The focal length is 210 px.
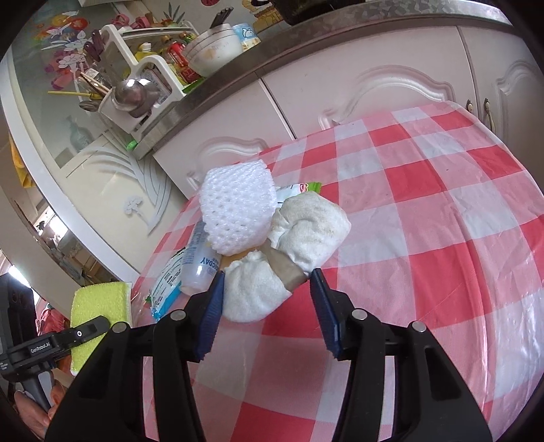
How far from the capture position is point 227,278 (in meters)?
0.115

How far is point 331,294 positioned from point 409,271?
0.070m

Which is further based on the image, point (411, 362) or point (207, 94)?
point (207, 94)

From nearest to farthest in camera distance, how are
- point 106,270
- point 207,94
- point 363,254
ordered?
1. point 363,254
2. point 207,94
3. point 106,270

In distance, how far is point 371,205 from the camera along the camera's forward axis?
0.174 metres

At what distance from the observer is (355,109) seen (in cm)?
31.3

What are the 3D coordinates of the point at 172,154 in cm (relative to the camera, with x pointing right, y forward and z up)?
(-26.6, 50.7, 18.5)

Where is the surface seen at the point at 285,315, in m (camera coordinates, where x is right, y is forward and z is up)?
(0.012, 0.145, -0.070)

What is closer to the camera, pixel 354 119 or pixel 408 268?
pixel 408 268

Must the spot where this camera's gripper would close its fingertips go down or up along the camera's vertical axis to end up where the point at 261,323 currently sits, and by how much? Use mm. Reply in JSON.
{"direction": "down", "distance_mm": 44}

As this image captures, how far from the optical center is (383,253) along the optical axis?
0.449 feet

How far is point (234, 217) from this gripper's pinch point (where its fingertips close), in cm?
6.2

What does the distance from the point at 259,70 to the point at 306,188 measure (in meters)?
0.250

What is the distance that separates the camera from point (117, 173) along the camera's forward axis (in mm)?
504

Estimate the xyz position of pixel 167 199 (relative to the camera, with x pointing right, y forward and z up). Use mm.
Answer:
(-344, 647, 75)

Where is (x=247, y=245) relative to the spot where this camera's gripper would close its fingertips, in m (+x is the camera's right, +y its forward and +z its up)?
(-0.020, 0.050, 0.016)

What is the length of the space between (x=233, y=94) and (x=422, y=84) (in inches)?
14.22

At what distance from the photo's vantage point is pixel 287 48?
24.7 centimetres

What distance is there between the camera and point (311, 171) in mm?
272

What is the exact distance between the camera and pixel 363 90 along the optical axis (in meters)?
0.282

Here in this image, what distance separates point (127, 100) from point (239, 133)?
28.6 cm

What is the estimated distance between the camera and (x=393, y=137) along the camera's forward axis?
227 millimetres

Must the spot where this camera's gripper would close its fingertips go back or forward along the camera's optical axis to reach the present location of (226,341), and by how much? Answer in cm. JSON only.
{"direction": "forward", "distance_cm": 2.2}

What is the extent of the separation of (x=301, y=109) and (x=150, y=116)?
37.5 centimetres

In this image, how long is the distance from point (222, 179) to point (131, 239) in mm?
521

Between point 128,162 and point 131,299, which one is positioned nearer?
point 131,299

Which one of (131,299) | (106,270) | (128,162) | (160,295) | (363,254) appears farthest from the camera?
(128,162)
